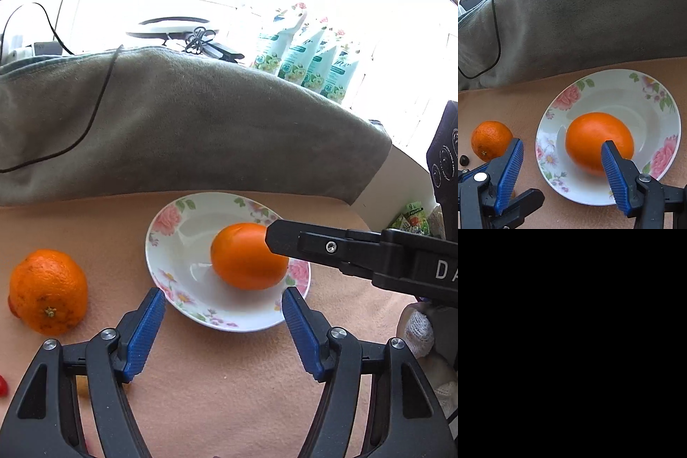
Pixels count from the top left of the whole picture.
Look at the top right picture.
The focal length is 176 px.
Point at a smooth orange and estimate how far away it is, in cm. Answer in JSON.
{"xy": [598, 140], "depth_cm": 15.5}
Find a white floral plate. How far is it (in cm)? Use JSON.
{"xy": [659, 101], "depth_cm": 18.2}
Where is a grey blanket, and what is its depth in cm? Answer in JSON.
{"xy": [617, 4], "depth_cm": 17.4}
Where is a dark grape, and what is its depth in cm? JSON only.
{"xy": [464, 159], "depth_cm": 31.5}
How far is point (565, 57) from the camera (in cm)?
26.4
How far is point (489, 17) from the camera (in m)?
0.243
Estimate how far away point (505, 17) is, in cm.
23.7
